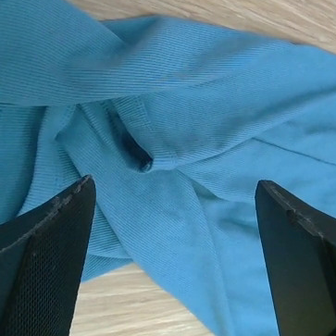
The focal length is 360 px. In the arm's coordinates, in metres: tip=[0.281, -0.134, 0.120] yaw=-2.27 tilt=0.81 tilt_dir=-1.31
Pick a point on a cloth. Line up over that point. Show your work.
Cloth: at (195, 117)
Spot straight below the gripper: (102, 138)
Gap right in the image: about 0.073 m
Gap up in the image: about 0.004 m
Image right, in the arm's axes = (cos(yaw), sin(yaw)) = (cos(-2.27), sin(-2.27)) = (-0.644, -0.765)
Image up, in the arm's axes = (-sin(yaw), cos(yaw)) = (0.765, -0.644)
Move = gap right * image right + gap up * image up = 0.073 * (-0.644, -0.765) + 0.004 * (0.765, -0.644) = (-0.044, -0.058) m
Target = tip + move = (0.281, -0.134) + (-0.044, -0.058) = (0.237, -0.192) m
Distance to move = sqrt((-0.044)^2 + (-0.058)^2) = 0.073 m
Lined up before the move (within 0.02 m)? 0.073 >= 0.02, so no
